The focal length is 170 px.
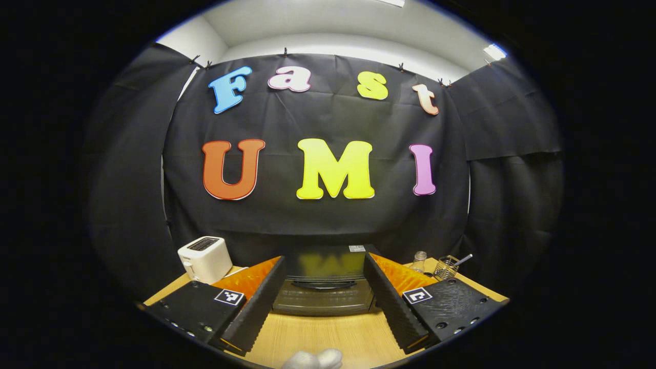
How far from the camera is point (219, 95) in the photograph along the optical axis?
592 mm

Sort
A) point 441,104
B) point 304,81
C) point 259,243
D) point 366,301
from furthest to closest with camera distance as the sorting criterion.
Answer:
point 441,104
point 304,81
point 259,243
point 366,301

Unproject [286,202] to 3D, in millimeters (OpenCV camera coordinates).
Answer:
(-161, 68, 626)

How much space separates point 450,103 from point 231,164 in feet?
4.685

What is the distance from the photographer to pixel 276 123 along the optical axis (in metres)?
0.657

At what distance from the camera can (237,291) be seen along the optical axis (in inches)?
2.79

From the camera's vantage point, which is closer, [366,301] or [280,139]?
[366,301]

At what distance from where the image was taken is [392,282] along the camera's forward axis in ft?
0.283

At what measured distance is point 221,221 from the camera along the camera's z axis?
566 millimetres

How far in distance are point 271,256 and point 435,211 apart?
82.5 cm

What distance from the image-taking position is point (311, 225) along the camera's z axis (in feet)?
2.063

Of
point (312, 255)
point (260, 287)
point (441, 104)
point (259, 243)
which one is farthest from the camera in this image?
point (441, 104)

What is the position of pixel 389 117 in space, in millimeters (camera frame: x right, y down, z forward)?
(320, -412, 730)

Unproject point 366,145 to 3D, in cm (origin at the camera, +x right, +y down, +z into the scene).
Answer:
(17.7, -21.5, 70.6)

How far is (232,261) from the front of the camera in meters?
0.562

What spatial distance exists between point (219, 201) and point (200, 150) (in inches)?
11.39

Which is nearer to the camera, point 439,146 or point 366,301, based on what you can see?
point 366,301

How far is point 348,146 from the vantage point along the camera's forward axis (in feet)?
2.280

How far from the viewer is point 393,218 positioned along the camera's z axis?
2.225 ft

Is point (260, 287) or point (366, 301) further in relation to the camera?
point (366, 301)

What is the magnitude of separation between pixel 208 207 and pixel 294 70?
886 mm

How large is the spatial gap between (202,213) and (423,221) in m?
1.031

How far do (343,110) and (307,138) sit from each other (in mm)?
240
